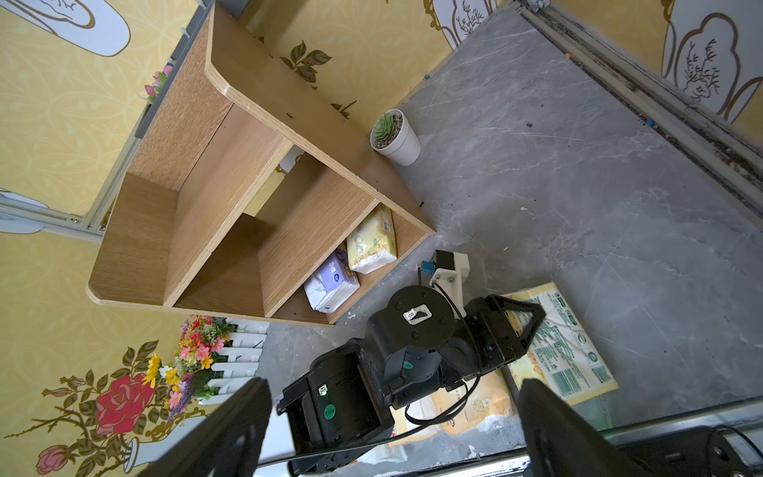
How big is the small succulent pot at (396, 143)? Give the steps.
True size ≈ 11.1 cm
Edges: (378, 120), (416, 158)
Size in the image = √((416 - 378)² + (158 - 120)²) = 54 px
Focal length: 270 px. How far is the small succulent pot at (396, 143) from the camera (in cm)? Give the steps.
Distance from the camera = focal length · true size / size in the image = 270 · 11.1 / 54 = 55.5 cm
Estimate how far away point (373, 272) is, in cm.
56.5
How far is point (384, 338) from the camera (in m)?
0.209
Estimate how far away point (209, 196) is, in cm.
39.5
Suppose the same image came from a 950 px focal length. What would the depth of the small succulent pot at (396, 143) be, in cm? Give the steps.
Distance from the camera = focal length · true size / size in the image = 950 · 11.1 / 54 = 195.3 cm
